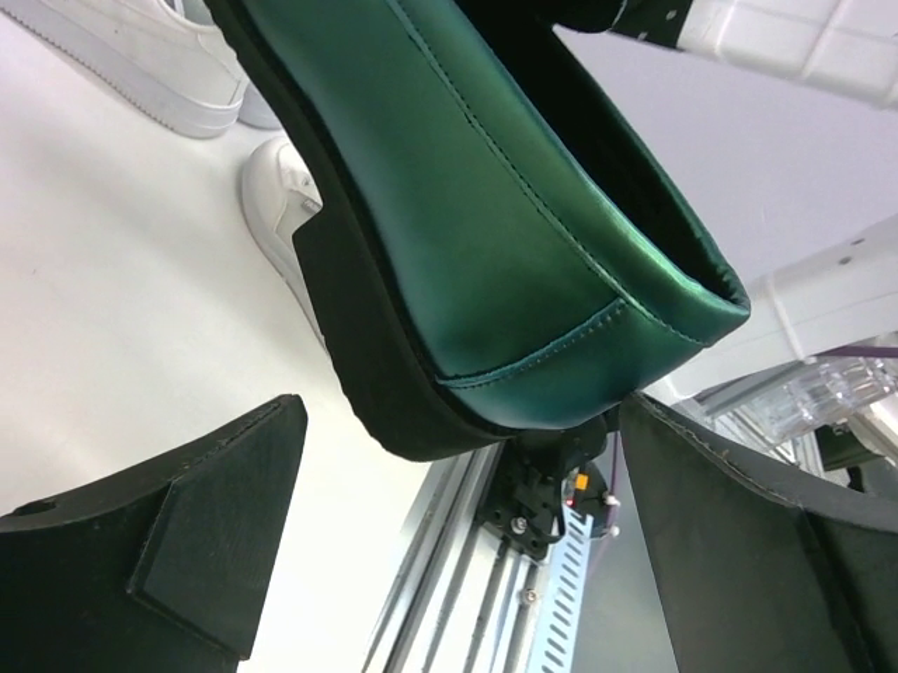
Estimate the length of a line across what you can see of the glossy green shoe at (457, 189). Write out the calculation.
Real size ≈ 11.7 cm
Opposite edges: (295, 246), (630, 130)
Apparent size = √((630 - 295)² + (246 - 130)²) = 355 px
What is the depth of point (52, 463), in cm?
28.8
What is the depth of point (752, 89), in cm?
56.5
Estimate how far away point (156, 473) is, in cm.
9.1
